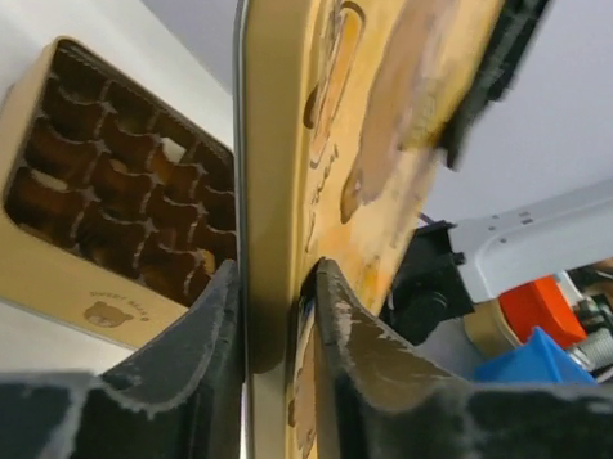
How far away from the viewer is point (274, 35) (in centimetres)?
9.3

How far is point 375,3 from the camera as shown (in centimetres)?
11.7

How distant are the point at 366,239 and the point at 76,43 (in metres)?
0.294

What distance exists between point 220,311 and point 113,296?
0.761 ft

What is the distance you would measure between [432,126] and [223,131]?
16.27 inches

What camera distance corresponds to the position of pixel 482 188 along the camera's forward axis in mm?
825

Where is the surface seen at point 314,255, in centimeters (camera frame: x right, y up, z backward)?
(0.2, -0.6, -13.2)

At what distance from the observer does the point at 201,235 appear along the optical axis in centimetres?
40.7

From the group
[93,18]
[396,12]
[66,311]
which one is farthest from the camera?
[93,18]

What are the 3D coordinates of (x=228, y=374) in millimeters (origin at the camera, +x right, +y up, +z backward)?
(-12, -22, -87)

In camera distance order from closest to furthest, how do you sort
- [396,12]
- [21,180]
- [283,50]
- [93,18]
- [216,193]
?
[283,50] → [396,12] → [21,180] → [216,193] → [93,18]

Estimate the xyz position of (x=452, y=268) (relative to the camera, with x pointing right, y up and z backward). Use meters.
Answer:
(0.124, -0.032, -0.484)

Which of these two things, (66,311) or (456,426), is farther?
(66,311)

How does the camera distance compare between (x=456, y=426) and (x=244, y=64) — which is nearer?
(x=456, y=426)

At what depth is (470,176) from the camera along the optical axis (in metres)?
0.815

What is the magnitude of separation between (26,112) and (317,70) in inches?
10.92

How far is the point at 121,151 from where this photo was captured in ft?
1.289

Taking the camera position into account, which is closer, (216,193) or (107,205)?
(107,205)

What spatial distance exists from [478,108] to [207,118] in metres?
0.377

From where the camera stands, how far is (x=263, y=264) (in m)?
0.117

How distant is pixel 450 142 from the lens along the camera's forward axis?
261mm

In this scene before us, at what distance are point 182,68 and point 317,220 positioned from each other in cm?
52.9

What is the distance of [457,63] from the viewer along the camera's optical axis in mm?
222
